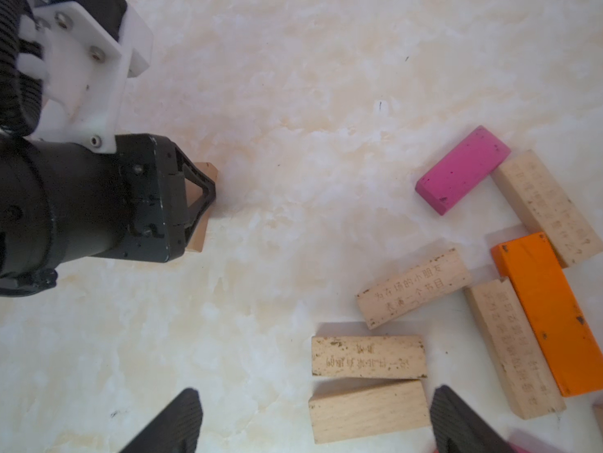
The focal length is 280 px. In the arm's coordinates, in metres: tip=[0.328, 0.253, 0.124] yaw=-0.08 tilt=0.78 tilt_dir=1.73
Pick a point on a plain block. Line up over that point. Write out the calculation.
Plain block: pixel (368, 411)
Going straight down, the gripper lands at: (345, 371)
Offset right in the picture ~ 0.014 m
Offset up in the picture ~ -0.023 m
Picture right, in the arm's axes = (cos(yaw), sin(yaw)) = (cos(-0.08), sin(-0.08)) = (0.997, -0.080)
Picture up, in the arm's axes = (-sin(yaw), cos(yaw)) = (0.080, 0.997)
Move = offset right * picture right + offset up * picture up = 0.014 * (0.997, -0.080) + (-0.023) * (0.080, 0.997) = (0.012, -0.024) m
Goal = tip + move = (0.328, 0.253) + (0.012, -0.024) = (0.340, 0.229) m
Distance to move = sqrt(0.012**2 + (-0.024)**2) = 0.027 m
Lined up already (within 0.02 m)? 0.027 >= 0.02, so no
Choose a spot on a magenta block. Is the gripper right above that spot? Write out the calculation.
Magenta block: pixel (464, 168)
Going straight down, the gripper lands at: (345, 371)
Offset right in the picture ~ 0.089 m
Offset up in the picture ~ 0.130 m
Picture right, in the arm's axes = (cos(yaw), sin(yaw)) = (cos(-0.08), sin(-0.08)) = (0.997, -0.080)
Picture up, in the arm's axes = (-sin(yaw), cos(yaw)) = (0.080, 0.997)
Move = offset right * picture right + offset up * picture up = 0.089 * (0.997, -0.080) + 0.130 * (0.080, 0.997) = (0.099, 0.122) m
Goal = tip + move = (0.328, 0.253) + (0.099, 0.122) = (0.427, 0.375) m
Distance to move = sqrt(0.099**2 + 0.122**2) = 0.157 m
Lined up (within 0.02 m)? 0.157 >= 0.02, so no
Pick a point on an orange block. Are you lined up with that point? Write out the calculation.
Orange block: pixel (550, 315)
Going straight down, the gripper lands at: (345, 371)
Offset right in the picture ~ 0.126 m
Offset up in the picture ~ 0.033 m
Picture right, in the arm's axes = (cos(yaw), sin(yaw)) = (cos(-0.08), sin(-0.08)) = (0.997, -0.080)
Picture up, in the arm's axes = (-sin(yaw), cos(yaw)) = (0.080, 0.997)
Move = offset right * picture right + offset up * picture up = 0.126 * (0.997, -0.080) + 0.033 * (0.080, 0.997) = (0.128, 0.023) m
Goal = tip + move = (0.328, 0.253) + (0.128, 0.023) = (0.456, 0.276) m
Distance to move = sqrt(0.128**2 + 0.023**2) = 0.130 m
Lined up (within 0.02 m)? 0.130 >= 0.02, so no
